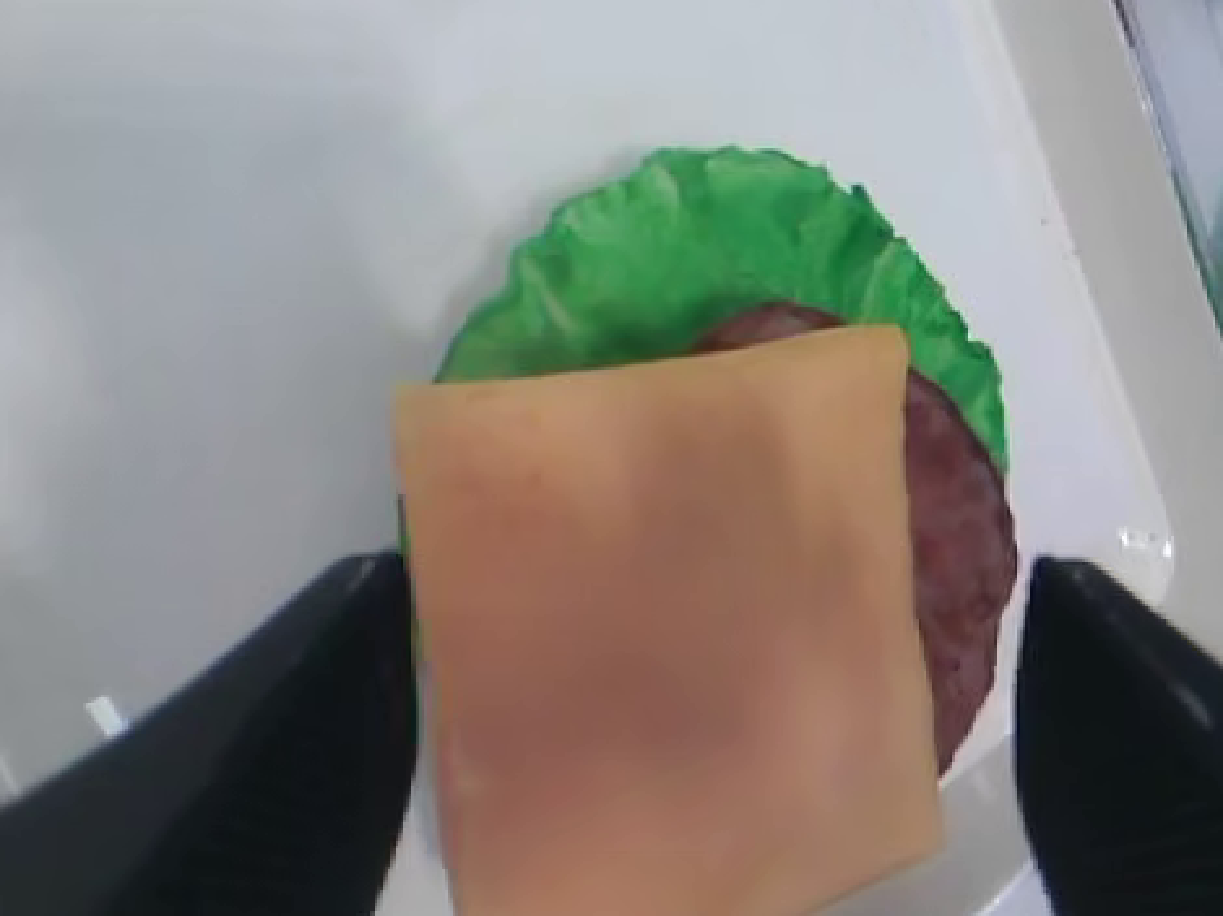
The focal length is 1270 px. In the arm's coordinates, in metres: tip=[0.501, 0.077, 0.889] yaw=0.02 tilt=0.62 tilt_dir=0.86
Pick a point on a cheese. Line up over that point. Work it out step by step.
Cheese: at (670, 644)
Going straight down, the gripper lands at: (571, 561)
Error right in the picture ~ 0.014 m
Error up in the picture ~ -0.011 m
Picture right, in the arm's axes = (cos(yaw), sin(yaw)) = (cos(0.02), sin(0.02)) = (1.000, 0.020)
Picture up, in the arm's axes = (-sin(yaw), cos(yaw)) = (-0.020, 1.000)
Move = error right * picture right + error up * picture up = 0.014 * (1.000, 0.020) + (-0.011) * (-0.020, 1.000) = (0.014, -0.011) m
Target = tip + move = (0.501, 0.077) + (0.014, -0.011) = (0.515, 0.066) m
Length of the move = sqrt(0.014**2 + (-0.011)**2) = 0.018 m
Lined up before moving (within 0.02 m)? 0.018 < 0.02, so yes
